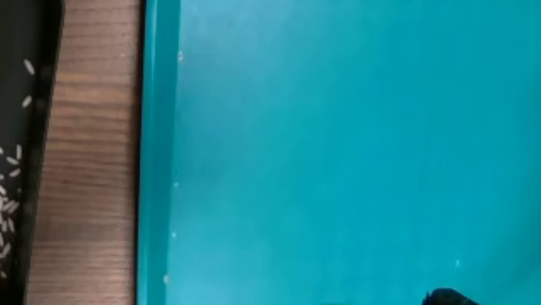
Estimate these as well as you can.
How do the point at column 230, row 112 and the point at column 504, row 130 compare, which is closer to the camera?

The point at column 230, row 112

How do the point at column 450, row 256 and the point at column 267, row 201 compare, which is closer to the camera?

The point at column 267, row 201

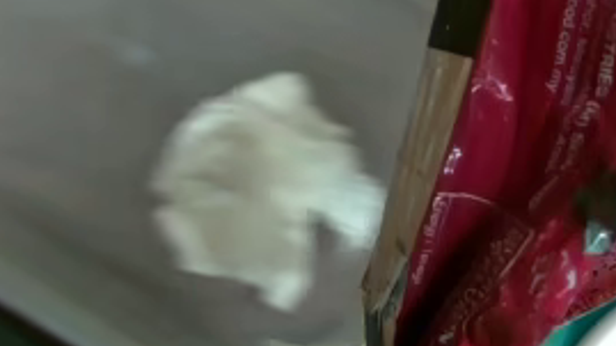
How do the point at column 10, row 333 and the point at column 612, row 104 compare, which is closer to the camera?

The point at column 612, row 104

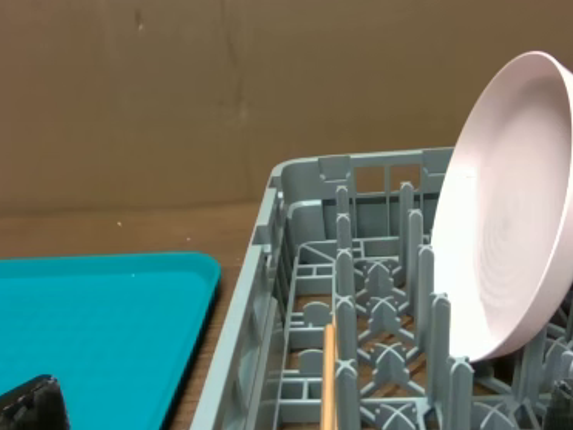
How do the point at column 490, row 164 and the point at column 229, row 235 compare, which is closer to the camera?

The point at column 490, row 164

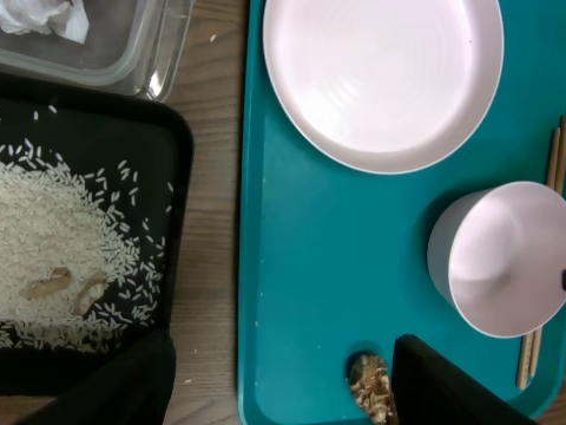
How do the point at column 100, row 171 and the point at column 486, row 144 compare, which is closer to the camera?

The point at column 100, row 171

